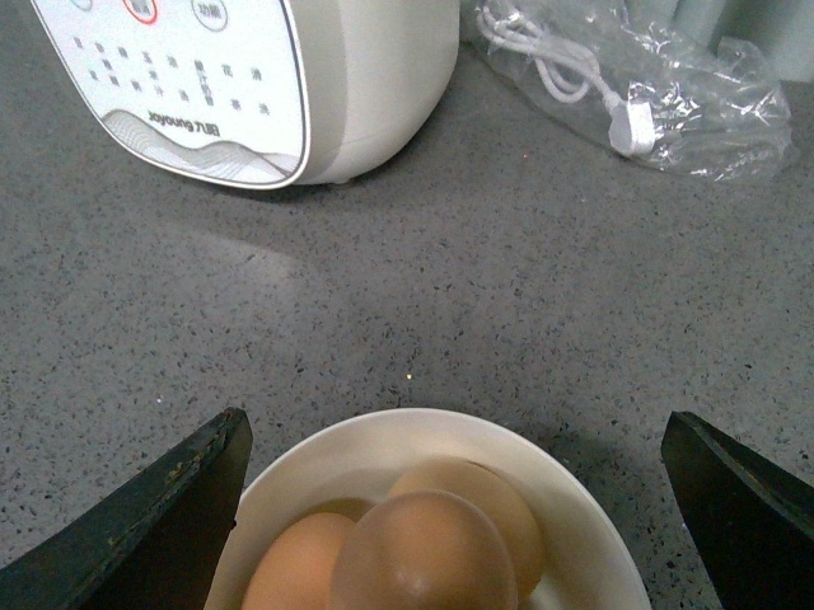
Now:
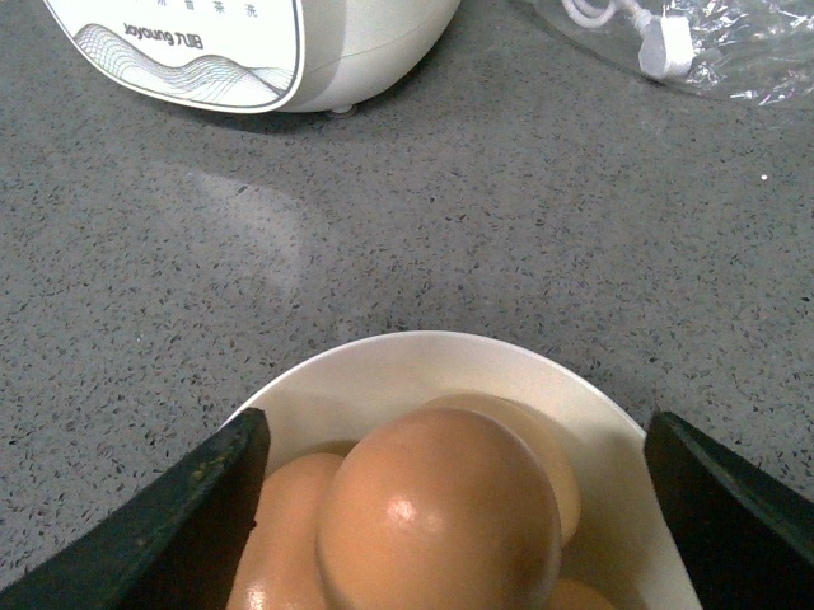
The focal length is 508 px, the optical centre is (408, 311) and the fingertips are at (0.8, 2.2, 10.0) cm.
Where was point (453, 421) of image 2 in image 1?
[436, 507]
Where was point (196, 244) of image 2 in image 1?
[209, 310]
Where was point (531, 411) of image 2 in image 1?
[503, 478]
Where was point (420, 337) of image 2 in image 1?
[407, 413]
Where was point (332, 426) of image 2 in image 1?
[331, 487]
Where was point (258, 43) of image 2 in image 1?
[269, 133]
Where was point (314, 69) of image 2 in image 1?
[318, 155]
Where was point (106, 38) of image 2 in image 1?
[131, 122]
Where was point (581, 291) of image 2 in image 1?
[553, 358]
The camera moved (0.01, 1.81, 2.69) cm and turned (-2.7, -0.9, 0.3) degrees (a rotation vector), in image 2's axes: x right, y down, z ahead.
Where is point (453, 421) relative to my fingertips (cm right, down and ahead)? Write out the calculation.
Match in image 1: (436, 507)
Lens distortion: small
Corrected for the turn = (436, 507) rotated by (2.7, 0.9, -0.3) degrees = (444, 480)
Shift in y = 480 - 421 = 59 px
Pixels from centre = 480 - 311 = 169 px
Depth = (focal length · move down - pixels from centre · move ahead) / shift = (508 · 1.81 - 169 · 2.69) / 59 = (919.48 - 454.61) / 59 = 464.87 / 59 = 7.9 cm
Right of the camera = (x - centre x) · depth / focal length = (453 - 408) · 7.9 / 508 = 0.7 cm
Down from the camera = (y - centre y) · depth / focal length = (421 - 311) · 7.9 / 508 = 1.7 cm
From the fingertips = (right, down, depth) - fingertips = (0.7, 1.7, 7.9) - (0.8, 2.2, 10.0) = (-0.1, -0.5, -2.1) cm
Between the fingers? maybe
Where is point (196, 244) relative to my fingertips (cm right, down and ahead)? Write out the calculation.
Match in image 1: (209, 310)
Lens distortion: small
Corrected for the turn = (209, 310) rotated by (2.7, 0.9, -0.3) degrees = (218, 287)
Shift in y = 287 - 244 = 43 px
Pixels from centre = 287 - 311 = -24 px
Depth = (focal length · move down - pixels from centre · move ahead) / shift = (508 · 1.81 - (-24) · 2.69) / 43 = (919.48 - (-64.56)) / 43 = 984.04 / 43 = 22.9 cm
Right of the camera = (x - centre x) · depth / focal length = (196 - 408) · 22.9 / 508 = -9.6 cm
Down from the camera = (y - centre y) · depth / focal length = (244 - 311) · 22.9 / 508 = -3.0 cm
From the fingertips = (right, down, depth) - fingertips = (-9.6, -3.0, 22.9) - (0.8, 2.2, 10.0) = (-10.4, -5.2, 12.9) cm
Between the fingers? no
